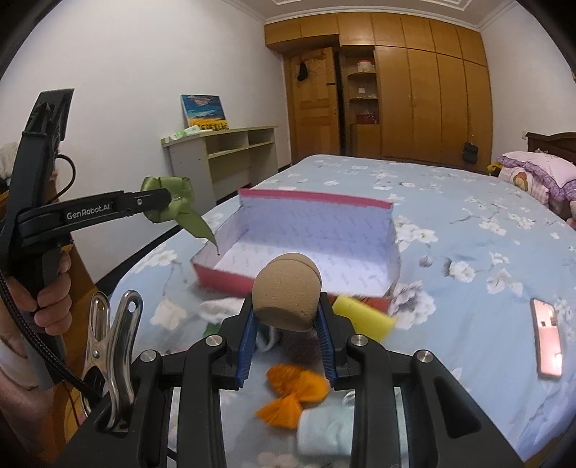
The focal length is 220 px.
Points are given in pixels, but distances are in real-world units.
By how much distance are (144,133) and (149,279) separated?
1339 millimetres

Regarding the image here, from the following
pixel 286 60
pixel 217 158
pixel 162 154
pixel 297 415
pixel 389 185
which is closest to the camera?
pixel 297 415

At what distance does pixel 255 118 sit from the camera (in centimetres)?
236.1

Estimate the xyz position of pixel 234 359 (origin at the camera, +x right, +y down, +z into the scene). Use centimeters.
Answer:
(-2.0, 4.3, 7.1)

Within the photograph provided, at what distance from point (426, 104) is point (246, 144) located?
7.255 ft

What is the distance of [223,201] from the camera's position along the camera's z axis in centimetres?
208.3

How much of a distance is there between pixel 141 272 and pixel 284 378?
13.29 inches

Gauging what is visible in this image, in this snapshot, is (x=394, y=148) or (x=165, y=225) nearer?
(x=165, y=225)

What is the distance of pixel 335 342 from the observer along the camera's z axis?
0.077 metres

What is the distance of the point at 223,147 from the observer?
5.705ft

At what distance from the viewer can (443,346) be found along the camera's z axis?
0.622 feet

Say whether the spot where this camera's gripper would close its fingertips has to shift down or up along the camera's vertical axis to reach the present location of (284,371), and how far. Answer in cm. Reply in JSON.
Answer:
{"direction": "down", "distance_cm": 8.8}

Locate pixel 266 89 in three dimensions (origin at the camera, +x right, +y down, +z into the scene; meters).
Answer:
(-0.303, -2.053, 2.463)

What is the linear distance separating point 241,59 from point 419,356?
111.80 inches

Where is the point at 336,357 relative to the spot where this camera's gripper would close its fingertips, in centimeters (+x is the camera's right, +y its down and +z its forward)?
(1.6, 0.5, -5.8)

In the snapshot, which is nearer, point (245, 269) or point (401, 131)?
point (245, 269)

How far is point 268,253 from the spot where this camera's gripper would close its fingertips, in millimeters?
247

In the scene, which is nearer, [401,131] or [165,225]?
[165,225]

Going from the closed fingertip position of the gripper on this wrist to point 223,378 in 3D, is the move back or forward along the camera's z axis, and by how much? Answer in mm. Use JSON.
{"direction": "back", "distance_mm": 66}

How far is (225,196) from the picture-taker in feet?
6.863

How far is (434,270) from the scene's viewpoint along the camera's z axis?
28.6cm

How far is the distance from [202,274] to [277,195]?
180mm

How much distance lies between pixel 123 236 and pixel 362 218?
1.446 metres

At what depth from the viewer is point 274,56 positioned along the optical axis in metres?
2.452

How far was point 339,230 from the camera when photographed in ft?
1.236

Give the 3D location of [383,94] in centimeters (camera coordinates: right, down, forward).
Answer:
(115.5, -181.1, 209.1)

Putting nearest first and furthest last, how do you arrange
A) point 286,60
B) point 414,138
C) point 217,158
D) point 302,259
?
1. point 302,259
2. point 217,158
3. point 414,138
4. point 286,60
